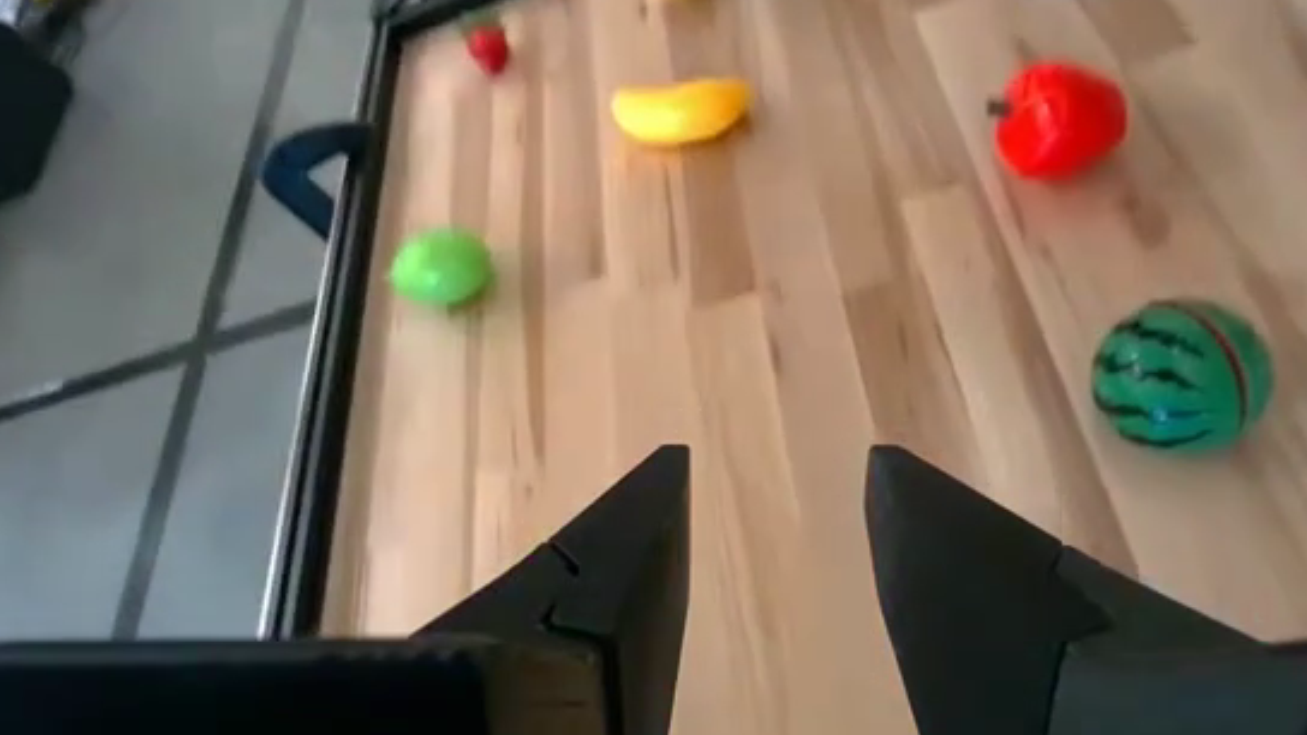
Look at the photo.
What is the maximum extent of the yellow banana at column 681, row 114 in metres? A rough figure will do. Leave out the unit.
0.09
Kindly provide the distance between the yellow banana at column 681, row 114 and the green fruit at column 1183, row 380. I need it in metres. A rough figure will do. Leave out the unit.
0.32
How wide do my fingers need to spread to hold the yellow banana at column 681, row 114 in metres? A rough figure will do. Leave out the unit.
0.04
